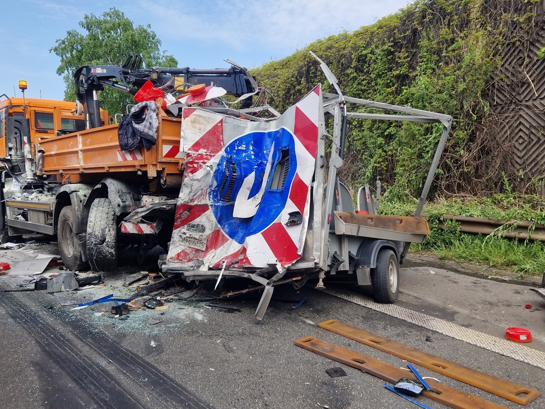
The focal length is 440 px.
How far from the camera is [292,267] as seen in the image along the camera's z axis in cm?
411

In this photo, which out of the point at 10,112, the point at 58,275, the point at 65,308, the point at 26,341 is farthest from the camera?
the point at 10,112

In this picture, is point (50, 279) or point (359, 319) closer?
point (359, 319)

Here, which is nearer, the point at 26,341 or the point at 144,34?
the point at 26,341

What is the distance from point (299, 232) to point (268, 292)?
0.64 meters

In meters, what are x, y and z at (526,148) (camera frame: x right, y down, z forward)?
(4.32, -0.96, 7.34)

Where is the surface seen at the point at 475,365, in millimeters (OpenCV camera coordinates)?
(1533, 1213, 3292)

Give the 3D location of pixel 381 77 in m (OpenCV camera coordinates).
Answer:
(2.44, -2.83, 9.72)

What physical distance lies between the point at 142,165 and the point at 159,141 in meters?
0.43

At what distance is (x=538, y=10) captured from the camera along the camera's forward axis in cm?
723

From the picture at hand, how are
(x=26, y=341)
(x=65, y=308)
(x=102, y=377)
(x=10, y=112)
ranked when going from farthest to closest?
1. (x=10, y=112)
2. (x=65, y=308)
3. (x=26, y=341)
4. (x=102, y=377)

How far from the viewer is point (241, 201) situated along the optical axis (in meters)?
4.94

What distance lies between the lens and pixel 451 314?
14.9 ft

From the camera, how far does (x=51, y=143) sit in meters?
8.16

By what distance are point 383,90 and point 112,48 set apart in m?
14.9

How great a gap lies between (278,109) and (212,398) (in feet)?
36.1

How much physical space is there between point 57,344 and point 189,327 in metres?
1.10

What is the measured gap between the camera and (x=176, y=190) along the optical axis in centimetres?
594

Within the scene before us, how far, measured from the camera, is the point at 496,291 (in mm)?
5331

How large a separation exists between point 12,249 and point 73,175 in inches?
122

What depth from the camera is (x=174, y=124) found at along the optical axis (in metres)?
5.62

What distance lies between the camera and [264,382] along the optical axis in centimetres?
305

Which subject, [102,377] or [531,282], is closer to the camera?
[102,377]
